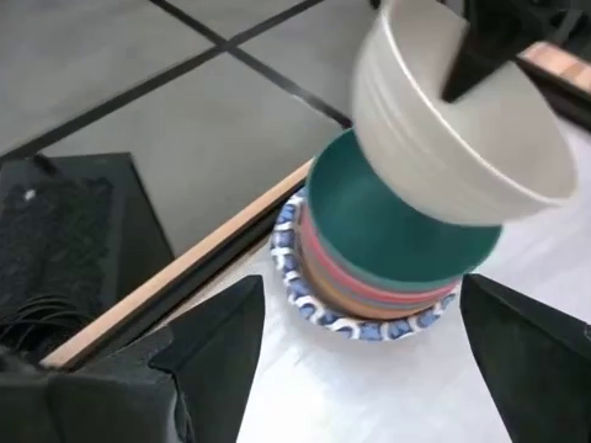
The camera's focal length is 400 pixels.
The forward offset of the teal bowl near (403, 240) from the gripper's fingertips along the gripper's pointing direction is 177mm.
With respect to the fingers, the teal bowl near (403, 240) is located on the right.
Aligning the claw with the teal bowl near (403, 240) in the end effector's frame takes 46mm to the right and 57mm down.
